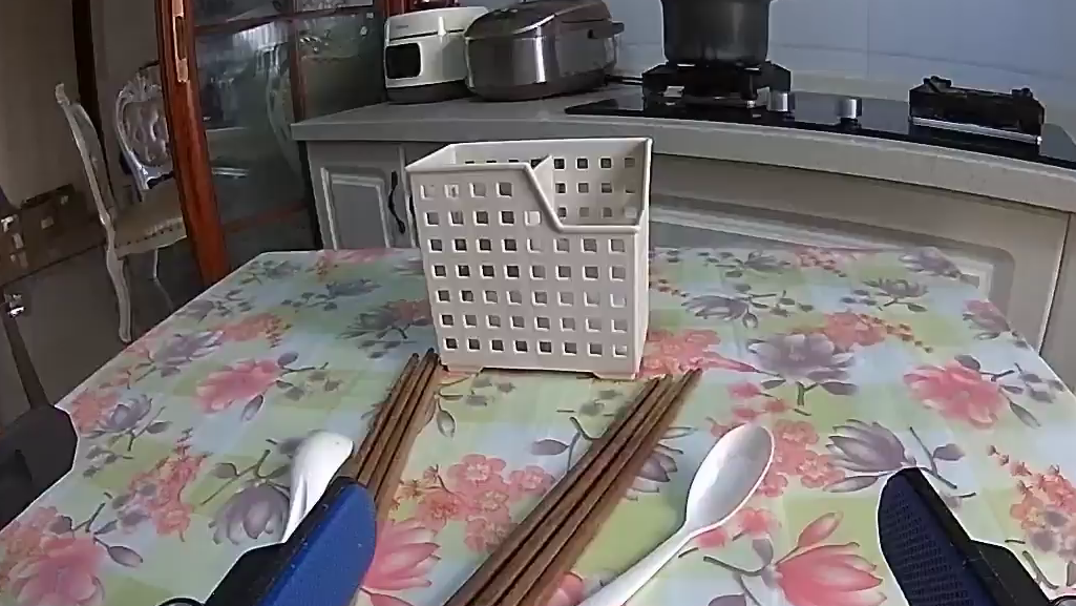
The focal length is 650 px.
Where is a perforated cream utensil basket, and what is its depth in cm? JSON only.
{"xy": [530, 232], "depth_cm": 39.5}
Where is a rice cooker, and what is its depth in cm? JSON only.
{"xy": [425, 66], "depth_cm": 135.7}
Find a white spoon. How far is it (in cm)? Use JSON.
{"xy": [740, 459], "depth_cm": 32.8}
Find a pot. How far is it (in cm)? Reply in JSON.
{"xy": [711, 14], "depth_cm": 99.7}
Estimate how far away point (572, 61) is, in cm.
128.0
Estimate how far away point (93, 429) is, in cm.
36.7
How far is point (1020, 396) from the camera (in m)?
0.394
